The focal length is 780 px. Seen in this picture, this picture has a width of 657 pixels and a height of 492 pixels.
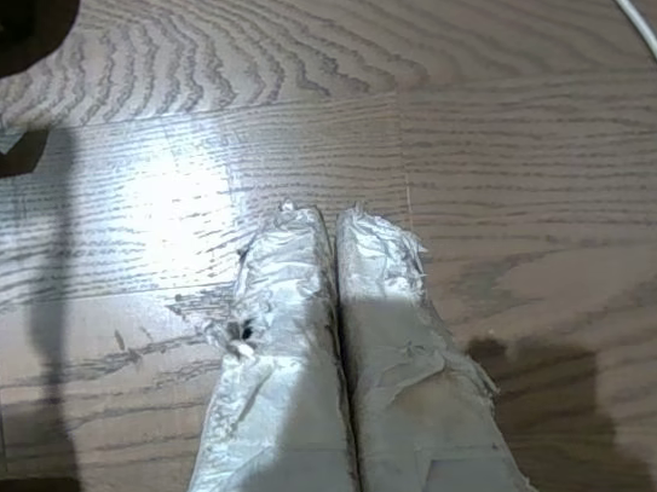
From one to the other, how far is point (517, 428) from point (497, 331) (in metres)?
0.072

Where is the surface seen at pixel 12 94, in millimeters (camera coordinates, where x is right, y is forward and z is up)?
(-245, 591, 117)

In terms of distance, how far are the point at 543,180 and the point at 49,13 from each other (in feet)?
1.297

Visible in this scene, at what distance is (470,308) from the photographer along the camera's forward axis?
1.917 ft

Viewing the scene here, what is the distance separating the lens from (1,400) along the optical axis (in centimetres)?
57.7

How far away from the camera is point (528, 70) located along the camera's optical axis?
596 millimetres

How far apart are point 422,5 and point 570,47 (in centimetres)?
11.2

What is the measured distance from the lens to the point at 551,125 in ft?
1.946

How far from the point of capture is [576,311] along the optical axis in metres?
0.586

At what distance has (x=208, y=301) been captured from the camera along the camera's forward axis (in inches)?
22.92

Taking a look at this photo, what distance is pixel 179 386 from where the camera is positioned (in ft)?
1.903

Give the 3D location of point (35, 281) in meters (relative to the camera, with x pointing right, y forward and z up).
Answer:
(-0.225, 0.583, -0.027)

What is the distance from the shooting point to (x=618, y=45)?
597 millimetres

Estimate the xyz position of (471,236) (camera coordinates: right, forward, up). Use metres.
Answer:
(0.103, 0.588, 0.006)

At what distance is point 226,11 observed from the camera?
1.959 feet

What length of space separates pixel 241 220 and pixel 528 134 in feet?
0.723

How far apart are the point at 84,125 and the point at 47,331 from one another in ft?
0.528

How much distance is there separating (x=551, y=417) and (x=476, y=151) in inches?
7.99
